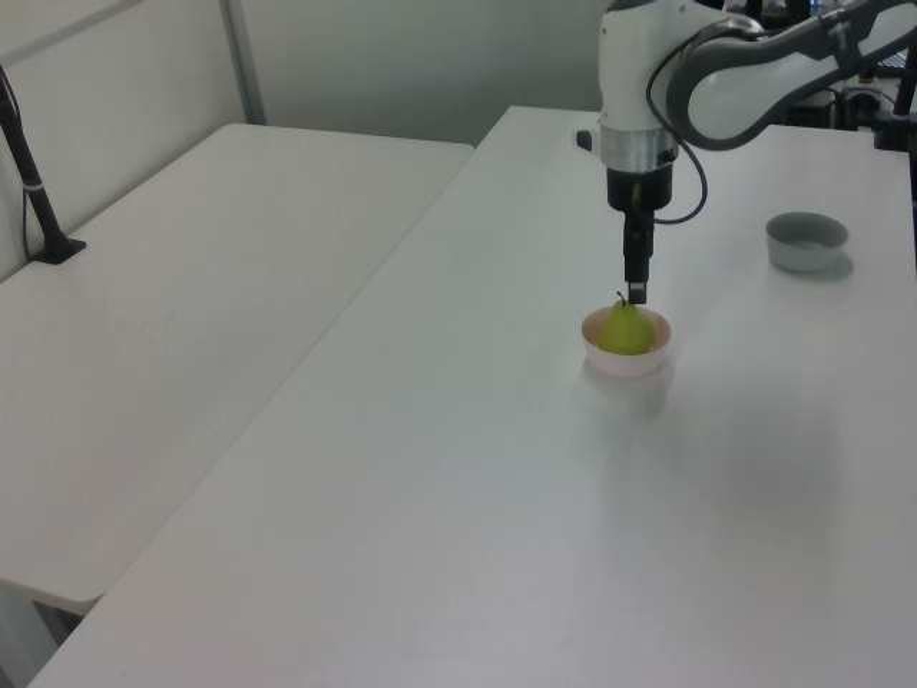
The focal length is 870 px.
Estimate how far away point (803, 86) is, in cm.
80.4
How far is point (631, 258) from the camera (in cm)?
99.8
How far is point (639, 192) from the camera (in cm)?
98.5
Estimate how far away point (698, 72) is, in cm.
81.6
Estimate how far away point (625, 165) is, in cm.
96.6
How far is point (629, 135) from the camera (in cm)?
94.3
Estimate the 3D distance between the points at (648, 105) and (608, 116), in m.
0.047
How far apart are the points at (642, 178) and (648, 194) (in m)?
0.020
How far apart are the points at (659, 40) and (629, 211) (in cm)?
19.4
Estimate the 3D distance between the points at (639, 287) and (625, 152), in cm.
16.5
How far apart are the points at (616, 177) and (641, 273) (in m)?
0.114
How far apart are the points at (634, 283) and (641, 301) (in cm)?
2.8
